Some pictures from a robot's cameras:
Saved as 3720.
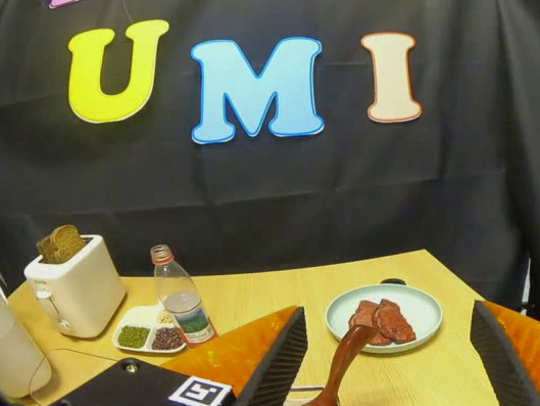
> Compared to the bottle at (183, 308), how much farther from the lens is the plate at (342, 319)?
~8.4 centimeters.
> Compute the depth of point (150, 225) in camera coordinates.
~93.2 centimeters.
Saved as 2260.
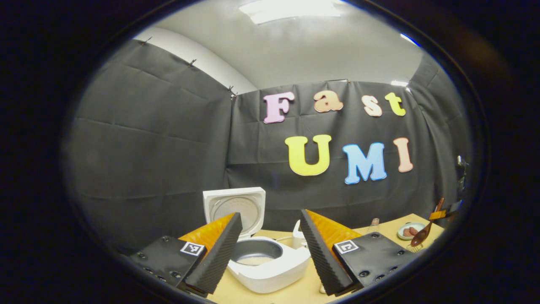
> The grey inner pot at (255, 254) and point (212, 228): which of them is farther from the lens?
The grey inner pot at (255, 254).
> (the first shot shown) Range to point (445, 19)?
~79.5 centimeters.
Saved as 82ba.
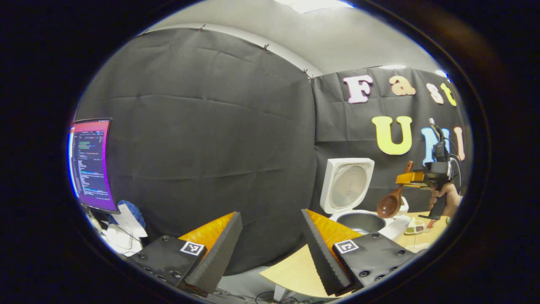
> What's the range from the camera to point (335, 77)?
~108.5 centimeters.
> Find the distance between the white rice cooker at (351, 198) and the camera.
~49.1 centimeters.
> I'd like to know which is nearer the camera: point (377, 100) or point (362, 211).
Point (362, 211).
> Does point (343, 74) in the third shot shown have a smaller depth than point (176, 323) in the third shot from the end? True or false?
False.
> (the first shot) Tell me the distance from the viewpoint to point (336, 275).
~72.9 centimeters.
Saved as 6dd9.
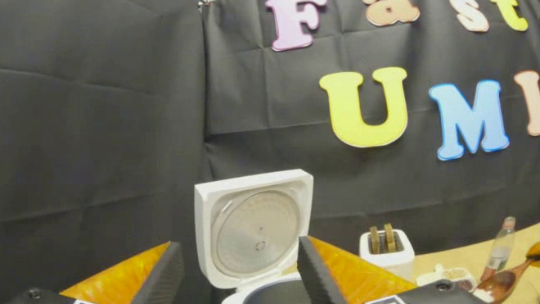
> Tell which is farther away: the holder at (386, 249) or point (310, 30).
Point (310, 30).
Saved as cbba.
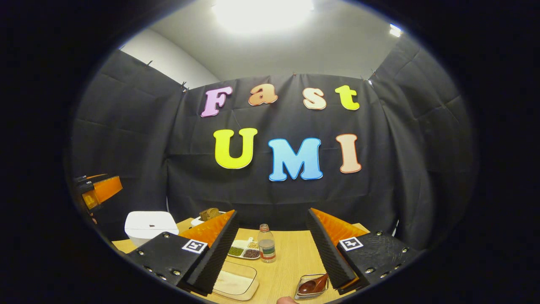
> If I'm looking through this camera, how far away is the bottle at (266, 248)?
~37.8 centimeters.
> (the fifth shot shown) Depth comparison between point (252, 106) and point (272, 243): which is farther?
Point (252, 106).
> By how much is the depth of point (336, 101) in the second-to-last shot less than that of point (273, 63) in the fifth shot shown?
141.0 centimeters.
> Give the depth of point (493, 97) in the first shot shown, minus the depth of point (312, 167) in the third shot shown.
-30.9 centimeters.
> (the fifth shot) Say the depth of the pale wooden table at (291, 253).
~44.0 centimeters.
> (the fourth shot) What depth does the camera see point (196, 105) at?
~112.5 centimeters.
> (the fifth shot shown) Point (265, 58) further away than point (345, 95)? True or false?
True.
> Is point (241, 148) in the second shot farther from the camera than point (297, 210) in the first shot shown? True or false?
True.
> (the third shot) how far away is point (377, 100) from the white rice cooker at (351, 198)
~95.0 centimeters.
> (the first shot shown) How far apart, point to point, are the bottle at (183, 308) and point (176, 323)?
~4.1 centimeters.
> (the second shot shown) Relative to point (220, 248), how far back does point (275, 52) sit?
~193.4 centimeters.
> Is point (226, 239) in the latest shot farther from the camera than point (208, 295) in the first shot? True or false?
False.
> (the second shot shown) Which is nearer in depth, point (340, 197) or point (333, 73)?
Point (340, 197).
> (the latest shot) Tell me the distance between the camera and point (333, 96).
~100.9 centimeters.
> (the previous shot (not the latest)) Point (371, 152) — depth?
~92.2 centimeters.
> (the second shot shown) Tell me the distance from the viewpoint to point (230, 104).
~133.3 centimeters.
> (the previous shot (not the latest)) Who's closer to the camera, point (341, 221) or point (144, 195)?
Point (144, 195).
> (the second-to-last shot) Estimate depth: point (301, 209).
~53.6 centimeters.
